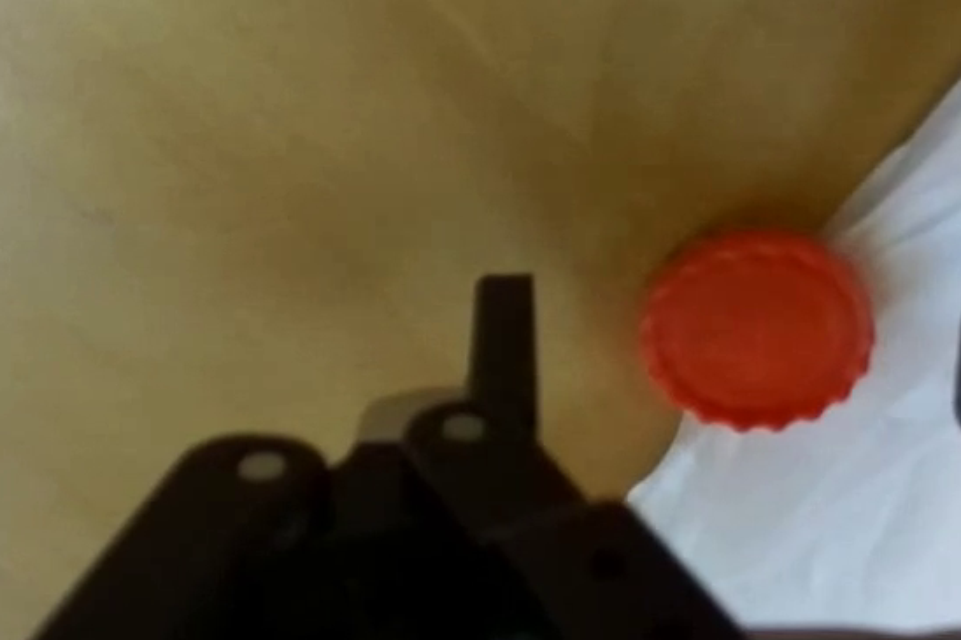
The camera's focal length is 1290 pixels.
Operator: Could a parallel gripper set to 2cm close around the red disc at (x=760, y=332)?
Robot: Nope.
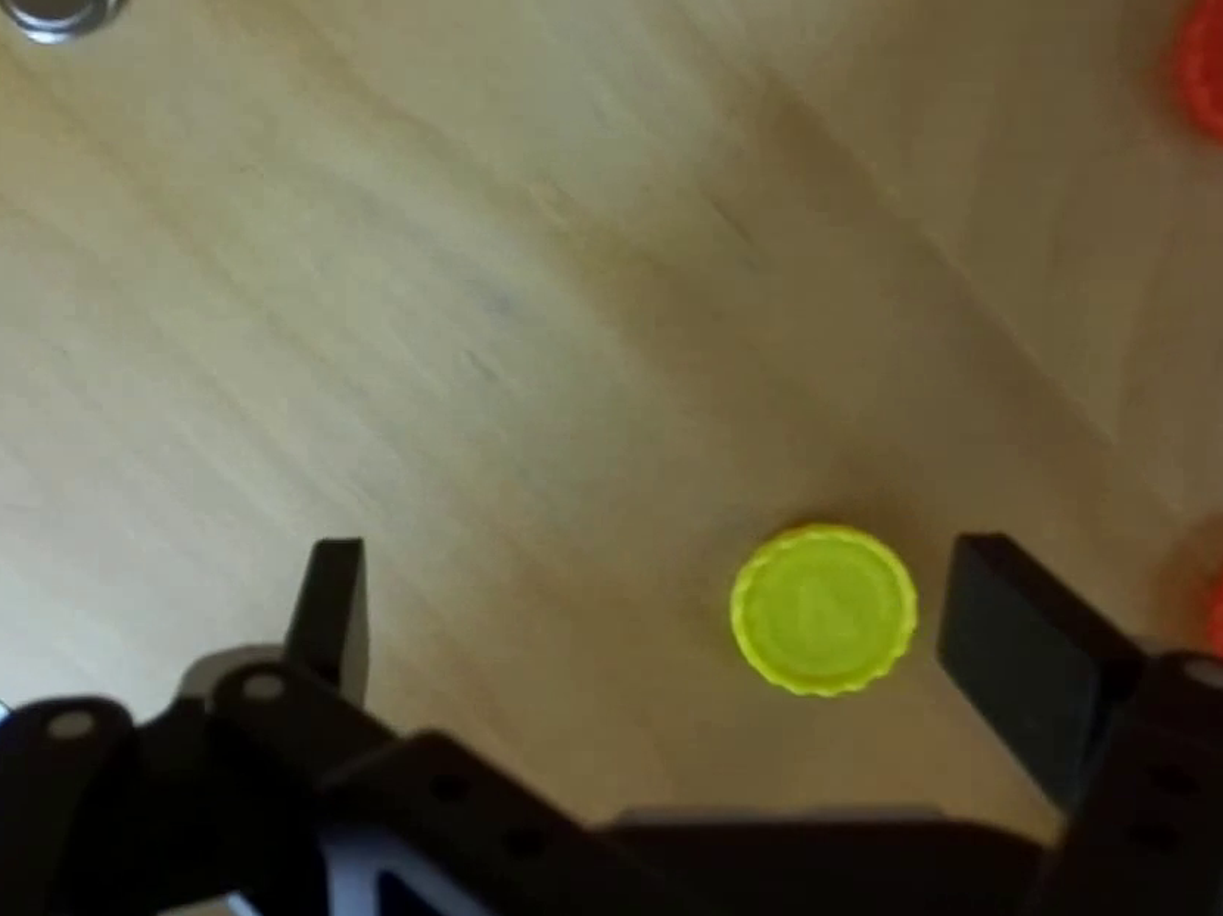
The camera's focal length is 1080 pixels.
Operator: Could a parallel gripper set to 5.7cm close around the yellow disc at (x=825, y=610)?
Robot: Yep.
